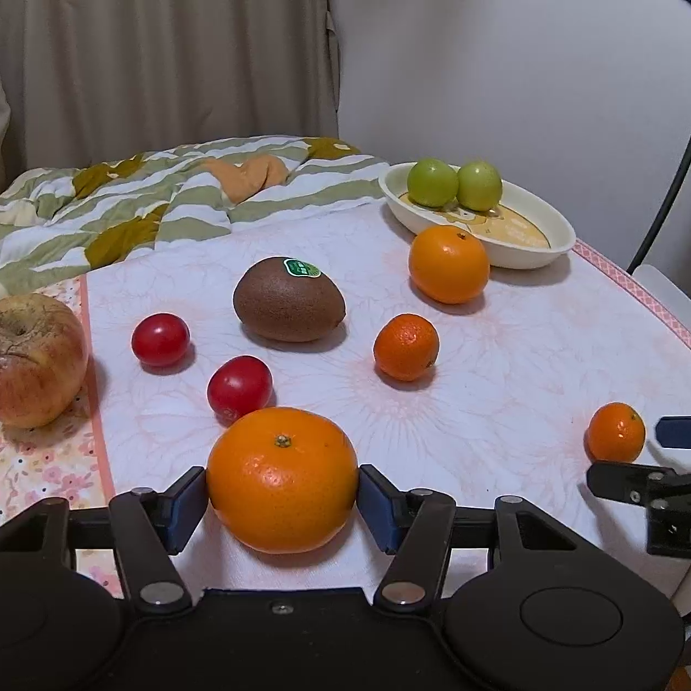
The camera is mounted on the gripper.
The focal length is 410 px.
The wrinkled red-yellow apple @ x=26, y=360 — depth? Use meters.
0.164 m

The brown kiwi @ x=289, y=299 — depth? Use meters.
0.219 m

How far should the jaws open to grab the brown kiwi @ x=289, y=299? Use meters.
0.064 m

